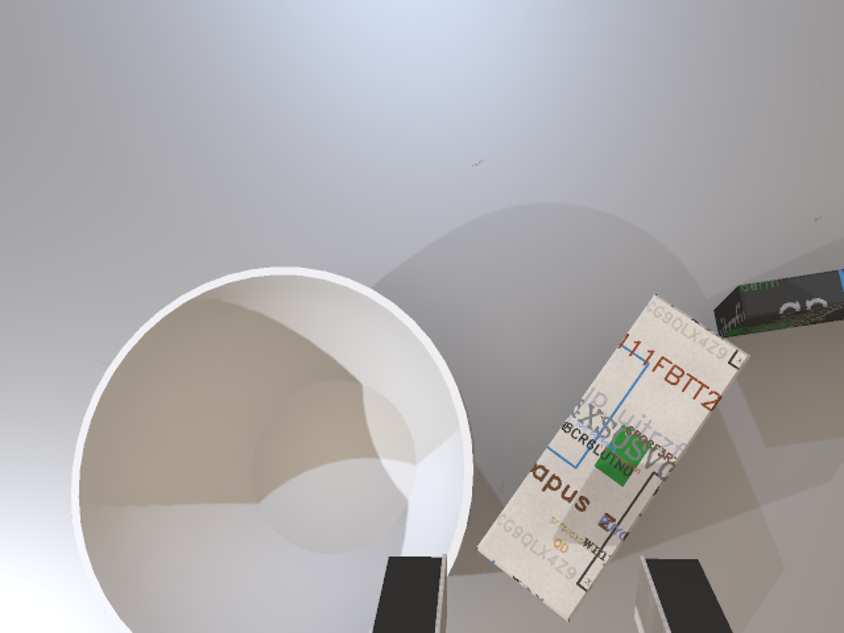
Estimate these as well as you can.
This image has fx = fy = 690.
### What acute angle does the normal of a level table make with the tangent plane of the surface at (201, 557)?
31 deg

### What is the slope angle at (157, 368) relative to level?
77 deg

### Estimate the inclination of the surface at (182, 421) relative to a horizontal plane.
60 deg

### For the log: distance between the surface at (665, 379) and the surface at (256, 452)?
15.4 cm

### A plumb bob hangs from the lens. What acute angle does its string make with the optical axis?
17 deg

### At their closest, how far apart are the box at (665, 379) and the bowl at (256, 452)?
0.4 cm

